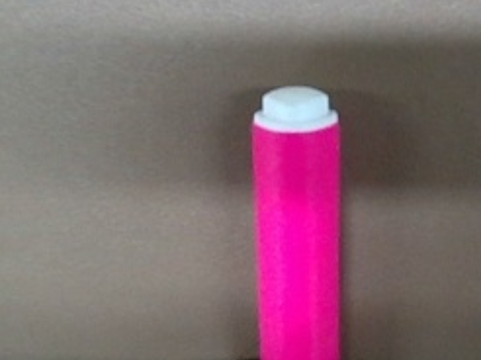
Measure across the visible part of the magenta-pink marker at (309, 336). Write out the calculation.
Physical span ≈ 1.5 cm
Edges: (261, 336), (341, 336)
Span in pixels = 341 − 261 = 80 px
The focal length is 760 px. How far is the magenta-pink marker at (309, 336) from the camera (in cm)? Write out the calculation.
Distance = focal length × physical span / span in pixels = 760 × 1.5 / 80 = 14.2 cm
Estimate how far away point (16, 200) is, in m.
0.143
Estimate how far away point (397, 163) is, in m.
0.138
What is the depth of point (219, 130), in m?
0.138
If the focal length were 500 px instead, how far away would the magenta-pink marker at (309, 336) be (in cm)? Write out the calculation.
Distance = focal length × physical span / span in pixels = 500 × 1.5 / 80 = 9.4 cm
